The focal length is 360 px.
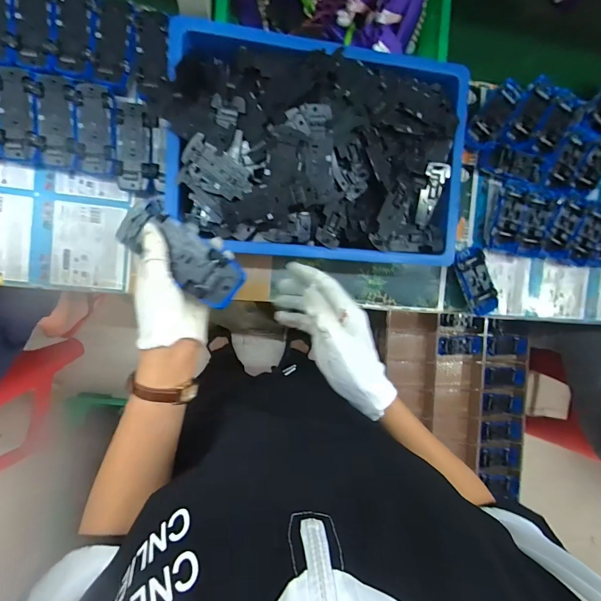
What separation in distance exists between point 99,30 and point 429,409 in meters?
1.109

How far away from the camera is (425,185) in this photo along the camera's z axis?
561mm

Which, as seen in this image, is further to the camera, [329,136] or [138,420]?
[329,136]

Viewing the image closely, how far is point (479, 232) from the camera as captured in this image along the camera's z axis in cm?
69.6

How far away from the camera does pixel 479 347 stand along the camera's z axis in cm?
104.6

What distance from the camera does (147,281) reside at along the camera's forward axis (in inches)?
12.94

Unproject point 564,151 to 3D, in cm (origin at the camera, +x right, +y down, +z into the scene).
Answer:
(51.4, -29.0, 69.4)

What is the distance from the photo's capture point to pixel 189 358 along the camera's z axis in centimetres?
35.1

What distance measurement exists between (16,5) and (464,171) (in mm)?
767

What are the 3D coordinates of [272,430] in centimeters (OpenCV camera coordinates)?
(-3.5, 16.0, 43.9)

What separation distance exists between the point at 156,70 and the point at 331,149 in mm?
300

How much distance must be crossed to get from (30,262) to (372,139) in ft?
1.854

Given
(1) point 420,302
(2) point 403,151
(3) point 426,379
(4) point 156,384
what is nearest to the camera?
(4) point 156,384

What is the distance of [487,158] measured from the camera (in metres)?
0.675

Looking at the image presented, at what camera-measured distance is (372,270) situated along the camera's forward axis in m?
0.661

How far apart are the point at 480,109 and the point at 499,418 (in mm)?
866

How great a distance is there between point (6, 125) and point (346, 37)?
538 mm

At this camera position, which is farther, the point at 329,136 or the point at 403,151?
the point at 403,151

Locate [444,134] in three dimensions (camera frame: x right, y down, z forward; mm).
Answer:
(224, -258, 552)

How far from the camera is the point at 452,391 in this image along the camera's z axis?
1.111 metres

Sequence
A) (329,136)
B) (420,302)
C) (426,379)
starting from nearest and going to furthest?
(329,136)
(420,302)
(426,379)

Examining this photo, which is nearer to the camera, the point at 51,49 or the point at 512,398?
the point at 51,49

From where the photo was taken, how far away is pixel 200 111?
0.473 m
